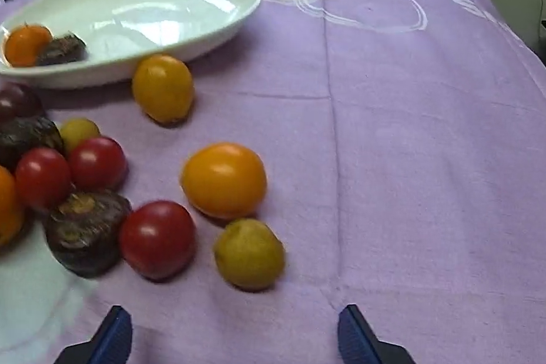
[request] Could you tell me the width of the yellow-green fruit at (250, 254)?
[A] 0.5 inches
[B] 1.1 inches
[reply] B
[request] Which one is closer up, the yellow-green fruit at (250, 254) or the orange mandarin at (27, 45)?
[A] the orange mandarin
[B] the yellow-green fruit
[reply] B
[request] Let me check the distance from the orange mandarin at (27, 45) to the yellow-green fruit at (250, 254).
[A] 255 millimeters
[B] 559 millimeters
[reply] A
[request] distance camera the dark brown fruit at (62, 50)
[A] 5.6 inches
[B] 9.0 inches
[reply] B
